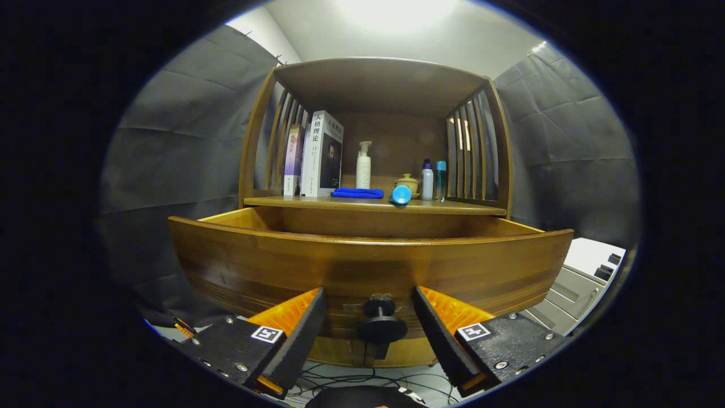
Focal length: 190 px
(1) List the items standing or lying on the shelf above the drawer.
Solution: Books, bottles, a blue cloth, a lidded pot, a bright blue round-ended object
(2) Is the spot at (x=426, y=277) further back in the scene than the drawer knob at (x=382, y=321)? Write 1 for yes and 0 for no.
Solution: 1
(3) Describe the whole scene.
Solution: A two-jawed gripper faces a wooden cabinet whose drawer is pulled open. The shelf above it holds books on the left, with a pump bottle, a blue cloth, a lidded pot and other bottles further right. Dark fabric hangs on both sides, and cables lie on the floor below.
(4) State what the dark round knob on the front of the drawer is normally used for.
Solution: Pulling the drawer open and pushing it closed
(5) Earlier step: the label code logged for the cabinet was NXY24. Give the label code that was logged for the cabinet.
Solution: NXY24
